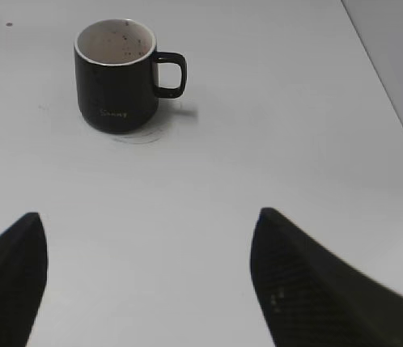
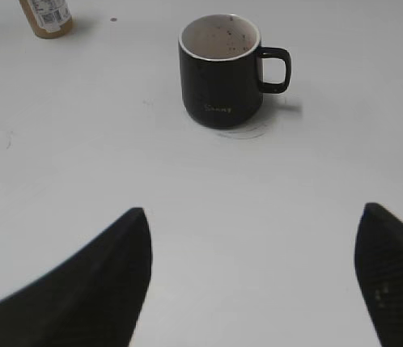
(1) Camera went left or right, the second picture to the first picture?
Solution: right
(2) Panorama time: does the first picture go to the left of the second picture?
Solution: no
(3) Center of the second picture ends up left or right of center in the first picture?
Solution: left
